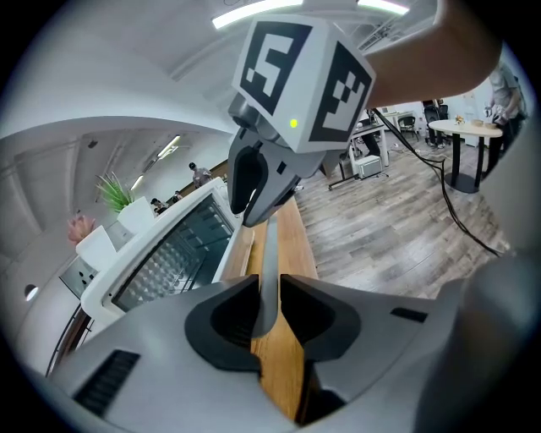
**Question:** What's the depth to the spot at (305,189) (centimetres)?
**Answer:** 253.2 centimetres

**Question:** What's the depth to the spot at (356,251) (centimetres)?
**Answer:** 98.9 centimetres

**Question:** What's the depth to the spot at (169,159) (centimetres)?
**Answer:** 414.6 centimetres

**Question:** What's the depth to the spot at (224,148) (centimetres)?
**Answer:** 456.1 centimetres

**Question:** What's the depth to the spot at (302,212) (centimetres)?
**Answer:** 190.1 centimetres

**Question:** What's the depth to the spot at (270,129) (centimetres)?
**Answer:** 8.6 centimetres

